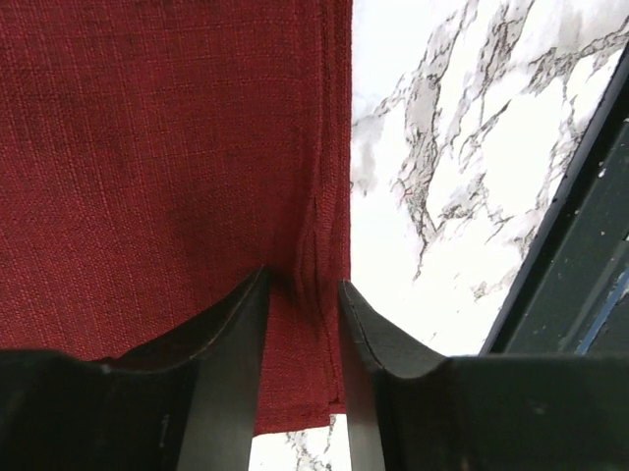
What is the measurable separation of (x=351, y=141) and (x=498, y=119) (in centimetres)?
6.7

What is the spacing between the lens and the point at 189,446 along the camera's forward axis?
2.56 inches

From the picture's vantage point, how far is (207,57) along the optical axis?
118 mm

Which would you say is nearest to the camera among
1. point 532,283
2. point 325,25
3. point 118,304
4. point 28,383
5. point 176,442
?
point 28,383

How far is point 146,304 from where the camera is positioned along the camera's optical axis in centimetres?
14.5

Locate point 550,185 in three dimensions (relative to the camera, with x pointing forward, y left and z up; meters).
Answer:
(0.182, -0.112, 0.026)

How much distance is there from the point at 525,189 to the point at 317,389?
0.135 meters

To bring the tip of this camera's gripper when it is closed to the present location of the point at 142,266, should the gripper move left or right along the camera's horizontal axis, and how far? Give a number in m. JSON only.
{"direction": "left", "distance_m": 0.057}

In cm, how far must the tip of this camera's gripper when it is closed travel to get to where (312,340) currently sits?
3.3

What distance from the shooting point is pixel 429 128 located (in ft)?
0.494

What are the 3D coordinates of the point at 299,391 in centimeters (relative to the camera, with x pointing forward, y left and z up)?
(18.0, 0.8, -7.1)

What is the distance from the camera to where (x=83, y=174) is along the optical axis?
4.81 inches

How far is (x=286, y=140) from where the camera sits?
0.134 metres

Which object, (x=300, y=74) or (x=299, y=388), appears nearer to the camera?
(x=300, y=74)

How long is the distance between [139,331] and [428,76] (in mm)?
147

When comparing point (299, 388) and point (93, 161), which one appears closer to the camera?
point (93, 161)

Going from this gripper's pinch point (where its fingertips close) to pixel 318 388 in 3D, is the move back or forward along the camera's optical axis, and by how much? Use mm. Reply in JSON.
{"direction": "forward", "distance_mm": 32}

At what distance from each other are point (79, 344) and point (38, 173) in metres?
0.066

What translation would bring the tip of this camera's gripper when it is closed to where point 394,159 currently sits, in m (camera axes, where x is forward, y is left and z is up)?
(0.002, -0.037, 0.051)

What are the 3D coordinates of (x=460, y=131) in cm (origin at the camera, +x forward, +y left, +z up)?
(15.5, -5.8, 4.4)

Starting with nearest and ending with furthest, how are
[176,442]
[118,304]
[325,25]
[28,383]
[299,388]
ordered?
[28,383] < [176,442] < [325,25] < [118,304] < [299,388]

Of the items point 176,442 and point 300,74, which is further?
point 300,74

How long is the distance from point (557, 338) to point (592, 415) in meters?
0.242

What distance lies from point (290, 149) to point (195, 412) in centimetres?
9.3

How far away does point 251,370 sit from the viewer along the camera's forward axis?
4.77 inches

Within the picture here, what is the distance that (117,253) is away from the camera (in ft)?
0.444

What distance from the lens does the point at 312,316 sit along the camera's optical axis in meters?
0.164
